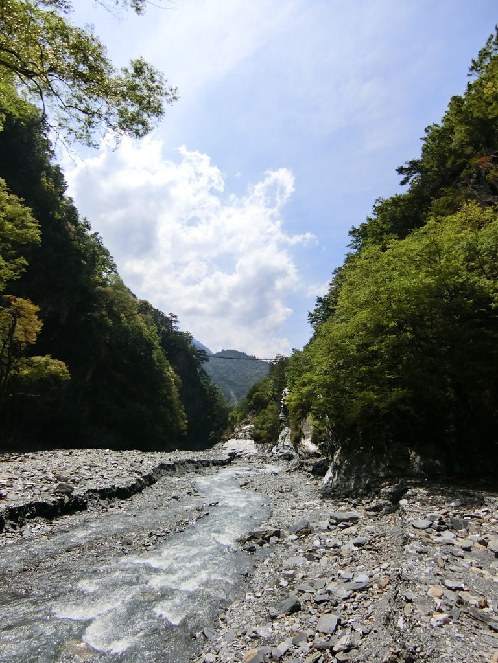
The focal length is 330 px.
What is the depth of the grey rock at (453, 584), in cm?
478.5
